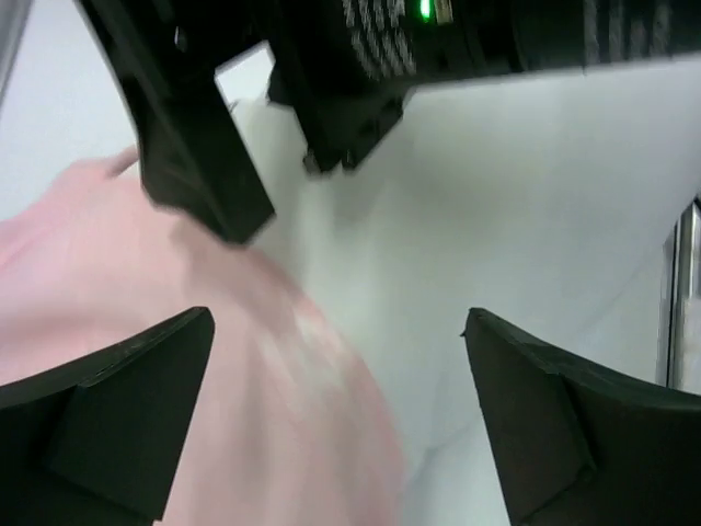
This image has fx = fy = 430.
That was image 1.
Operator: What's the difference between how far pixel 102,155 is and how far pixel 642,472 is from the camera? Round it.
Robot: 38 centimeters
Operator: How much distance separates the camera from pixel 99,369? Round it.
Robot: 9 centimeters
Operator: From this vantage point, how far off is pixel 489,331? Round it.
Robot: 13 centimeters
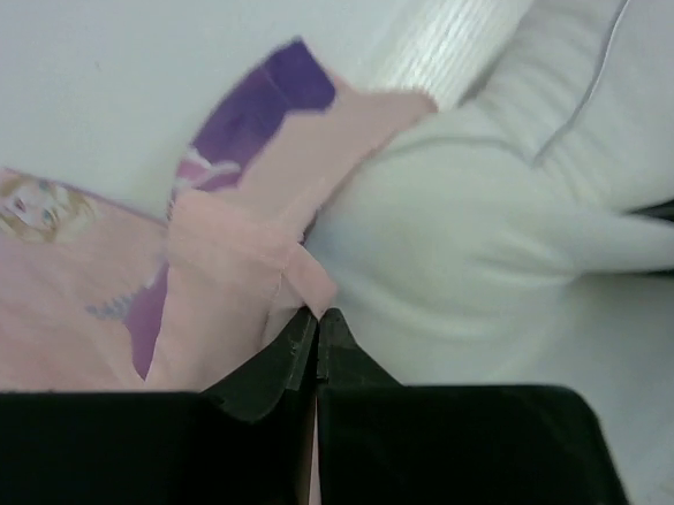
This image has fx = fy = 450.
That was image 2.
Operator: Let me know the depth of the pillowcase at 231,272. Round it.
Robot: 15 centimeters
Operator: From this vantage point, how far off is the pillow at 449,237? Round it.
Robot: 16 centimeters
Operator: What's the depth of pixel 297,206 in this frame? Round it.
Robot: 16 centimeters
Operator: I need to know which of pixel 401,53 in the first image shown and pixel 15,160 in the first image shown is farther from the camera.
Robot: Pixel 15,160 in the first image shown
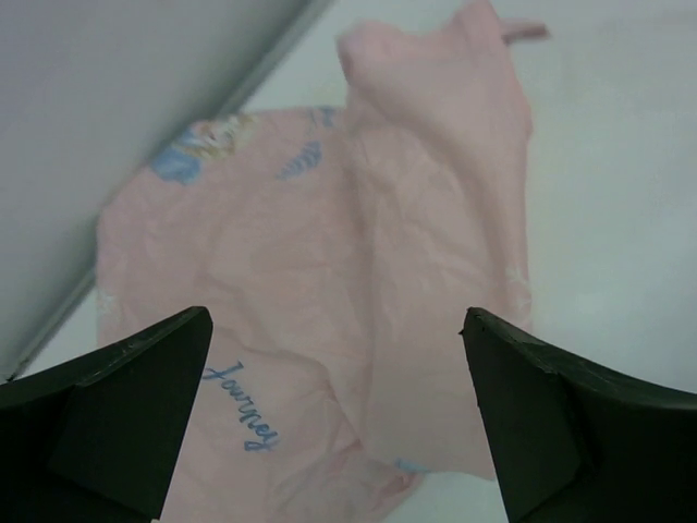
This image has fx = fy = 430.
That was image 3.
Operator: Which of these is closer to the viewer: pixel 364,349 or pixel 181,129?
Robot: Pixel 364,349
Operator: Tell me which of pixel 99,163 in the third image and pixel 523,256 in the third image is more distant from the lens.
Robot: Pixel 99,163 in the third image
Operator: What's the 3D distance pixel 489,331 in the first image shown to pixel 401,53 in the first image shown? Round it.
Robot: 8 centimeters
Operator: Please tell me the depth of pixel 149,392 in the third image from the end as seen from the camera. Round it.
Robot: 11 centimeters
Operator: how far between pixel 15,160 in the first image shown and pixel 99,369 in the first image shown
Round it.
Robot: 49 centimeters
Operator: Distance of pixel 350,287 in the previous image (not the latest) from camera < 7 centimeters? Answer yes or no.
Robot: No
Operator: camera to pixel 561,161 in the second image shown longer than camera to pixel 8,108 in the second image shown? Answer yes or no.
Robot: No
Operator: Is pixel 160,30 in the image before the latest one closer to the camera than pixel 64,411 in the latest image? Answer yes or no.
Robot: No
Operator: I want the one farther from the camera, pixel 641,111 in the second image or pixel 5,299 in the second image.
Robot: Pixel 5,299 in the second image
